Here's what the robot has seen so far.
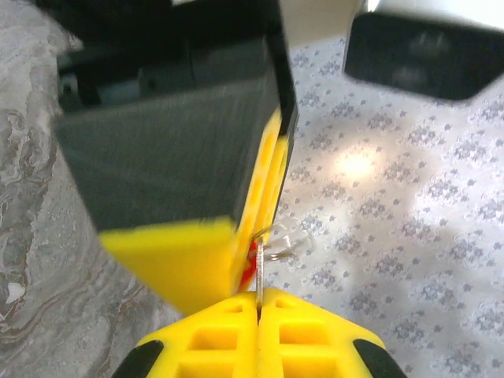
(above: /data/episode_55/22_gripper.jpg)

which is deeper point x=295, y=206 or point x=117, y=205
point x=295, y=206
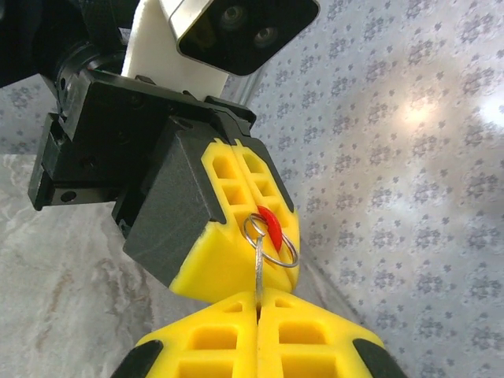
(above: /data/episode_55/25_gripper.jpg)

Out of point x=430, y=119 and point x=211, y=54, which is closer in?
point x=211, y=54
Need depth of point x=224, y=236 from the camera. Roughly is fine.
98 mm
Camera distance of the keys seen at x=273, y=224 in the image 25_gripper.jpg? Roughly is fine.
115 mm
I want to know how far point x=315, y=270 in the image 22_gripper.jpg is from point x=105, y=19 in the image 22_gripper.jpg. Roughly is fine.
628 mm
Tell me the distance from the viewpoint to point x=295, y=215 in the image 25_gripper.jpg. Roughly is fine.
135 mm
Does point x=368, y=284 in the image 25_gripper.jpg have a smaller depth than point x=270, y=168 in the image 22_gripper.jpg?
no
